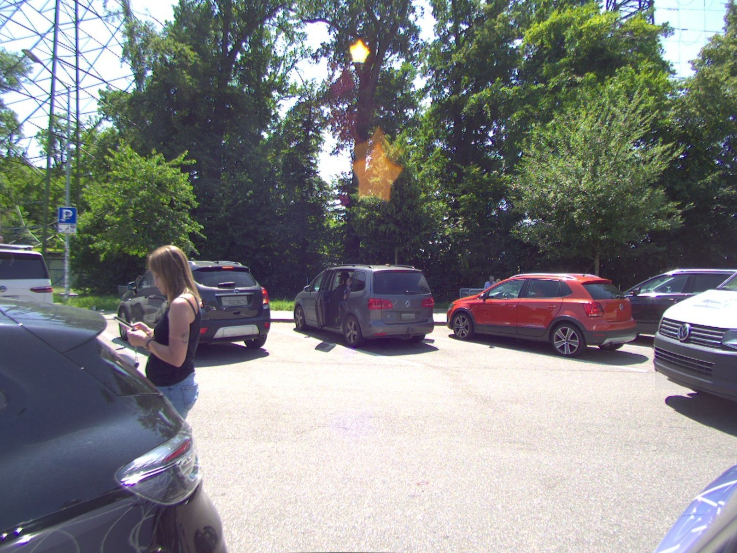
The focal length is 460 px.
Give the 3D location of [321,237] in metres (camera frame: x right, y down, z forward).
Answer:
(-2.85, -2.27, 27.42)

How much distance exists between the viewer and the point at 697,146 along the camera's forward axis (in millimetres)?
21580

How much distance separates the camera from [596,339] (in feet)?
27.0

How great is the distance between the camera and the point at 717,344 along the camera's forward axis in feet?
15.6

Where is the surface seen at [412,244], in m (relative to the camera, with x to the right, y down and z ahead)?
(1.81, -1.26, 19.13)

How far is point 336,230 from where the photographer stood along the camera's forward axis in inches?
1047

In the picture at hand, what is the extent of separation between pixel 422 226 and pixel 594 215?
244 inches

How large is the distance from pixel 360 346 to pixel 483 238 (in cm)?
1756

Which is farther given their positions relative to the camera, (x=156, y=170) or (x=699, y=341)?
(x=156, y=170)

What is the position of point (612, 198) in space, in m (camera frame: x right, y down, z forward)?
(8.59, -2.64, 16.64)

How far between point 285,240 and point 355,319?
18.7 m

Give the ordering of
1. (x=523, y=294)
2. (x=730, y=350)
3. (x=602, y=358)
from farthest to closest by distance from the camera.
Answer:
(x=523, y=294), (x=602, y=358), (x=730, y=350)

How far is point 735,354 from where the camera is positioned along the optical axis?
15.2ft

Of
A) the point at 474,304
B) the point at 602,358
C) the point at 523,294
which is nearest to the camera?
the point at 602,358

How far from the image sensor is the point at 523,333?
9.24m

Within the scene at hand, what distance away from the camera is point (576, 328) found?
8.35 metres

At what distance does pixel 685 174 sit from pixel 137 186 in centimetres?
2523

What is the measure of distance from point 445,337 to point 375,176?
9956 millimetres

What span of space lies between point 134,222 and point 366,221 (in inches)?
349

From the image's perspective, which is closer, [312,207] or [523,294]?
[523,294]

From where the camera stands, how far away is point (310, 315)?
11023 mm

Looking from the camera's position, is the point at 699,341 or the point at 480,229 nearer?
the point at 699,341

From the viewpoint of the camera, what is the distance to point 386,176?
1839cm
